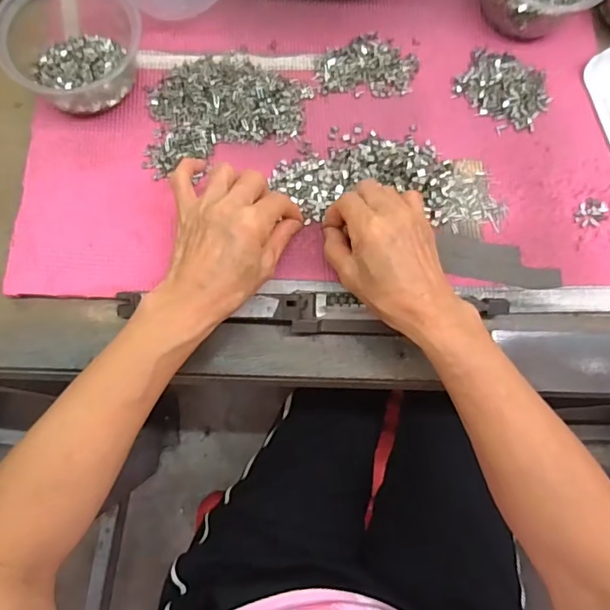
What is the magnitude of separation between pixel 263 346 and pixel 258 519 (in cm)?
24.8

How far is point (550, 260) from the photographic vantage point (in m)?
0.439

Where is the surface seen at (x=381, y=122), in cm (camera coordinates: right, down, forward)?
(6.9, -16.6, 46.2)

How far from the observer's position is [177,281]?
35.9 centimetres

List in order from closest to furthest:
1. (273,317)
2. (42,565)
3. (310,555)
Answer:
(42,565), (273,317), (310,555)

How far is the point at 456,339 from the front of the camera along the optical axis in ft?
1.159

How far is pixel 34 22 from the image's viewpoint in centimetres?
45.1

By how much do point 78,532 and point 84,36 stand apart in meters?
0.413

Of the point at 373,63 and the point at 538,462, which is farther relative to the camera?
the point at 373,63

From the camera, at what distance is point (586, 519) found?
0.323 meters

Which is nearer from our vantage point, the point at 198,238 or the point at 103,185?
the point at 198,238

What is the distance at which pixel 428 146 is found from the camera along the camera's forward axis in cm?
45.6

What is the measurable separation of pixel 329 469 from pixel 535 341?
0.288m

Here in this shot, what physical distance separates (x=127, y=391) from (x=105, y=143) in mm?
233

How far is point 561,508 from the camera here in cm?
32.8

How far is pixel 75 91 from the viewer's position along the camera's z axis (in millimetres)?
429

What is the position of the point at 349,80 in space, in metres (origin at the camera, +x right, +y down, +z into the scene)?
(0.040, -0.206, 0.467)

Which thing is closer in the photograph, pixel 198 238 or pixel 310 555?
pixel 198 238

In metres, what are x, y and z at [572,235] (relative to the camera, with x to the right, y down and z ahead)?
(0.229, -0.061, 0.448)

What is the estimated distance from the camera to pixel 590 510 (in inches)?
12.79

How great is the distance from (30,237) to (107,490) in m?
0.215

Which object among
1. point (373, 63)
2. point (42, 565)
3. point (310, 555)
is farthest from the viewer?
point (310, 555)

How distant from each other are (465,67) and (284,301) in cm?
28.4
